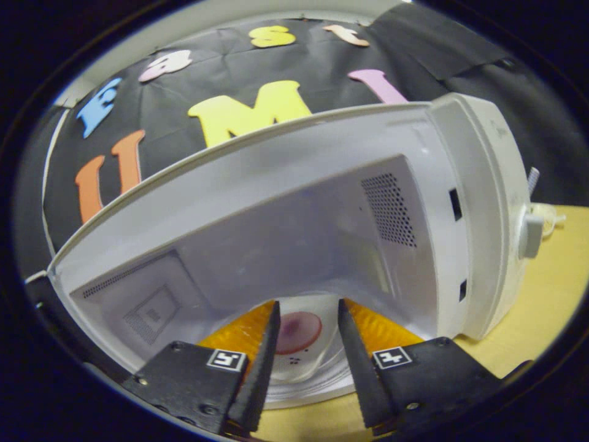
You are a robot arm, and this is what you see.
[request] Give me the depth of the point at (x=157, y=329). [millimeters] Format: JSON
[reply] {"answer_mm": 174}
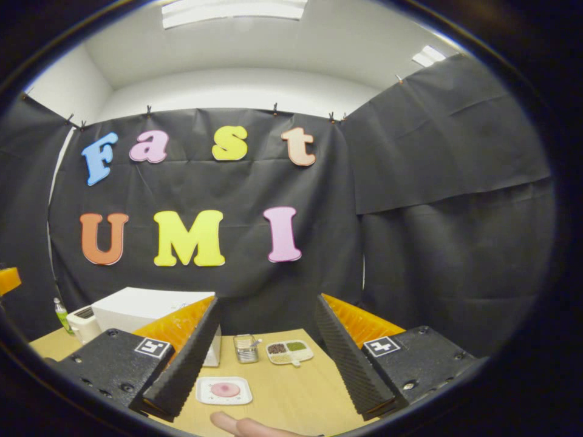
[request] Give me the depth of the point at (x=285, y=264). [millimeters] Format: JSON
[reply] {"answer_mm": 985}
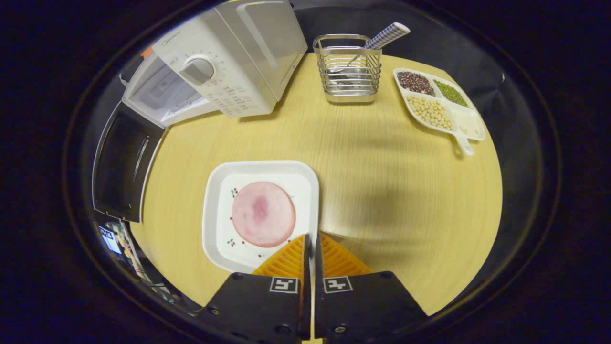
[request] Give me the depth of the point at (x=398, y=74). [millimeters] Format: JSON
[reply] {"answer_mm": 180}
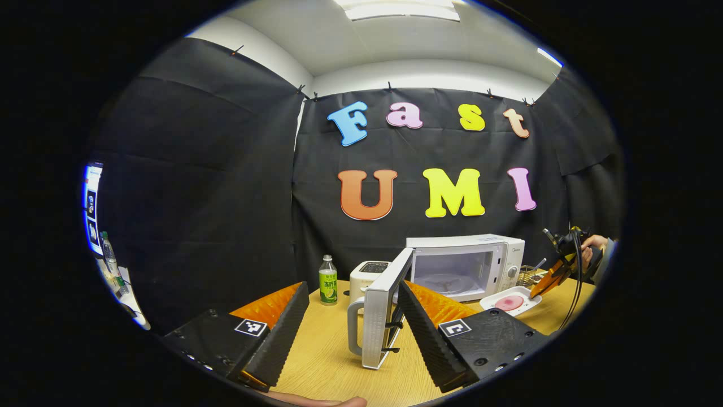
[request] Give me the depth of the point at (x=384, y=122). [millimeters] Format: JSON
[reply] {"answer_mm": 1019}
